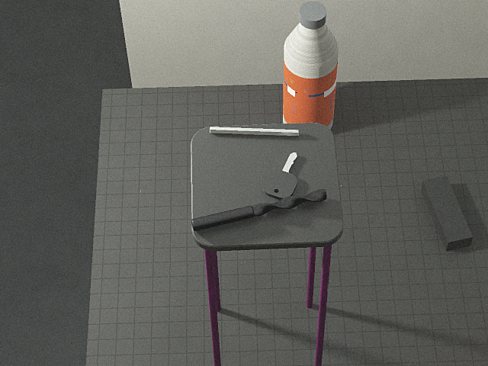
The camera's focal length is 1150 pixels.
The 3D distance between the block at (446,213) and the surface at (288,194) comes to 0.39 m.
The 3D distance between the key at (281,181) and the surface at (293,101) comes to 0.38 m.
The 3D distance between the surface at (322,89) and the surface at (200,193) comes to 0.39 m.
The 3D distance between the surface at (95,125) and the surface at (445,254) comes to 1.24 m.
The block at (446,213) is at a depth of 1.31 m.
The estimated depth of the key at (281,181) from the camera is 0.98 m.
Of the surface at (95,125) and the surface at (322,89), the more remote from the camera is the surface at (95,125).
